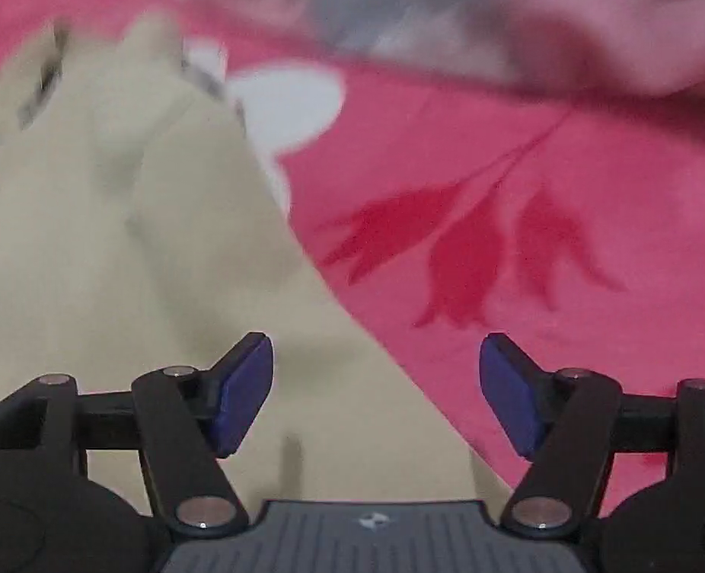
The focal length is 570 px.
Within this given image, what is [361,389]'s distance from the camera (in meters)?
0.203

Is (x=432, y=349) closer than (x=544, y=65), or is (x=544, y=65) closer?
(x=432, y=349)

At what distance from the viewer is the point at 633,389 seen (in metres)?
0.215

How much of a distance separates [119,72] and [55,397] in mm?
299

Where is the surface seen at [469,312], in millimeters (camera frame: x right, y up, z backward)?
(51, -12, -244)

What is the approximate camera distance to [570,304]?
24.3 centimetres

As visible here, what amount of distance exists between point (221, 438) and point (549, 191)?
0.806 ft

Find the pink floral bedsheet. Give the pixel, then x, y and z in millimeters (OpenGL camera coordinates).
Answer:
(630,232), at (143, 25, -267)

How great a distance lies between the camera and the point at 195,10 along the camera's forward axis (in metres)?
0.423

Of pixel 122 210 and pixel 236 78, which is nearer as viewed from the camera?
pixel 122 210

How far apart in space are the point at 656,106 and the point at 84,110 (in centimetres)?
37.3

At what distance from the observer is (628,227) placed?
10.57 inches

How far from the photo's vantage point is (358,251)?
26.7 centimetres

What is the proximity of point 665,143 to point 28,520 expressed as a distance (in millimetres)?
355

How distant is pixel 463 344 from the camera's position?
234 millimetres

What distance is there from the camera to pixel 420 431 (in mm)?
190

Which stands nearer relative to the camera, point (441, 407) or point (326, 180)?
point (441, 407)

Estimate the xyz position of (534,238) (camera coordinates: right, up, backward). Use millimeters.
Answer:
(89, 23, -268)
